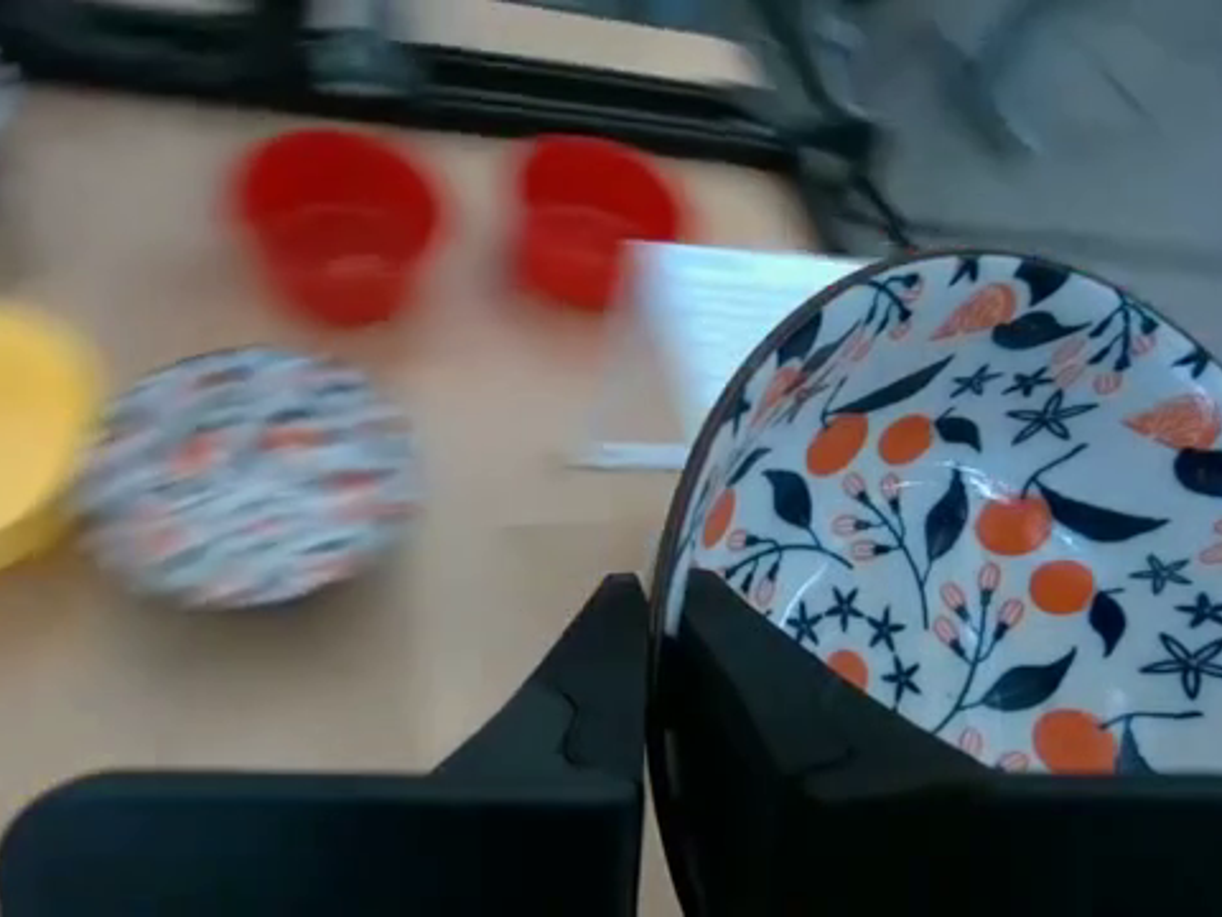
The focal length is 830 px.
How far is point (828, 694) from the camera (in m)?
0.071
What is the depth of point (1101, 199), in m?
2.595
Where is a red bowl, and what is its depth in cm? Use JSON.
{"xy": [339, 215], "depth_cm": 47.9}
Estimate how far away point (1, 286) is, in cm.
39.9
